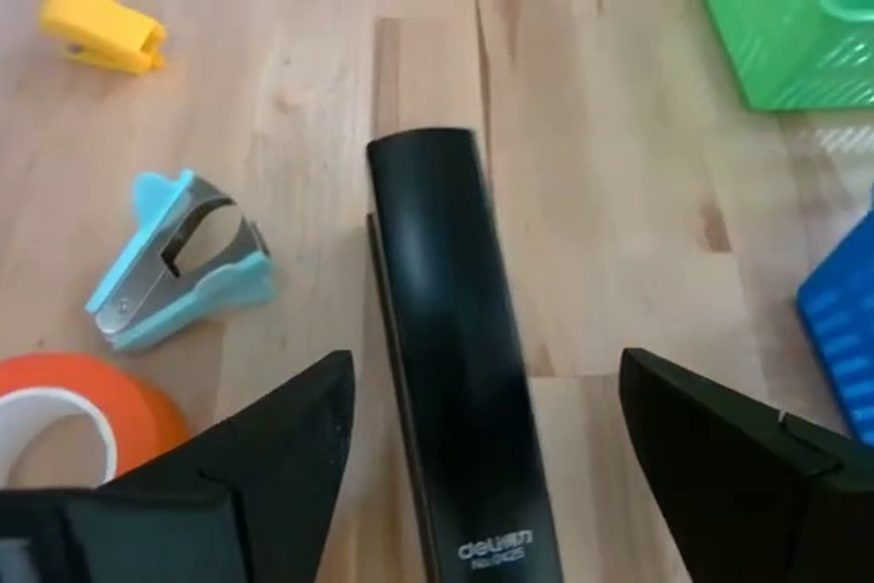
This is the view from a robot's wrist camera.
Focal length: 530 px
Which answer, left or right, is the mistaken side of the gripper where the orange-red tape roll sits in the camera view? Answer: Right.
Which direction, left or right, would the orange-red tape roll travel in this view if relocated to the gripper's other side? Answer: Right.
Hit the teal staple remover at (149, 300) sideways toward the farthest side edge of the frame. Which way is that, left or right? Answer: Right.
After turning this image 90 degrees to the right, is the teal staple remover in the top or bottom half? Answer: Top.
